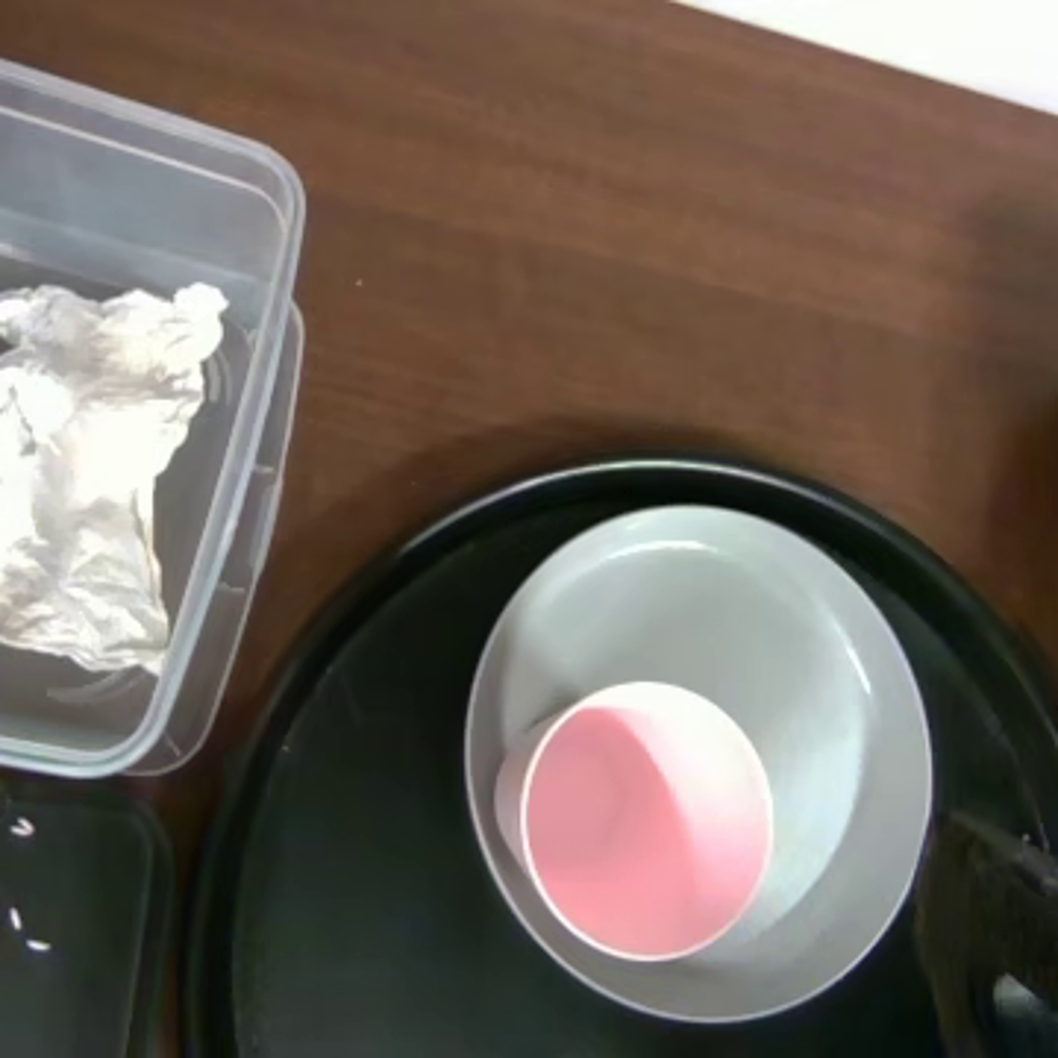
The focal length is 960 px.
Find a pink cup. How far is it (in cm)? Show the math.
Pixel: (630, 777)
Edges: (573, 706), (721, 936)
Span in pixels = √((721 - 573)² + (936 - 706)²) = 274 px
True span ≈ 9.7 cm
Distance = focal length · true span / span in pixels = 960 · 9.7 / 274 = 34.0 cm
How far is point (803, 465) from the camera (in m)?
0.419
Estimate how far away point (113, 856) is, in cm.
32.0
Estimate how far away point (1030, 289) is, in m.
0.471
